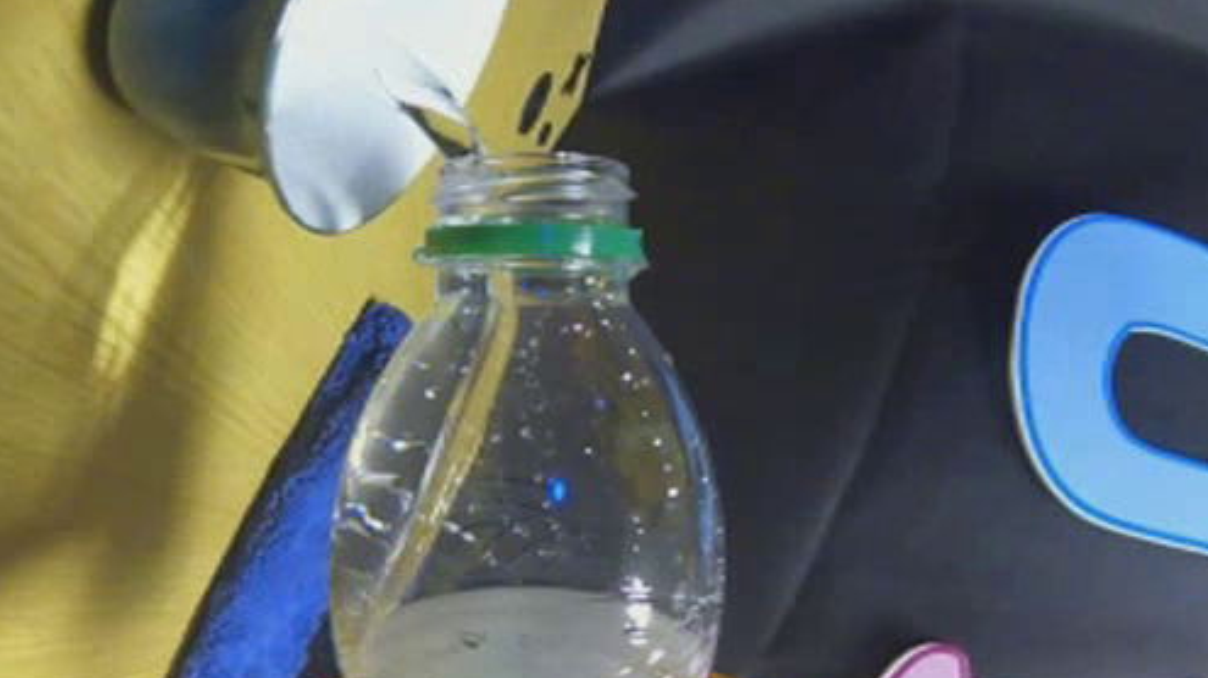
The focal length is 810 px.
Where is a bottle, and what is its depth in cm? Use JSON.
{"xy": [528, 567], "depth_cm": 10.7}
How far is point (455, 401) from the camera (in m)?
0.11
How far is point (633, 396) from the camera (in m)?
0.11
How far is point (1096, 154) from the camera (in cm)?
48.8
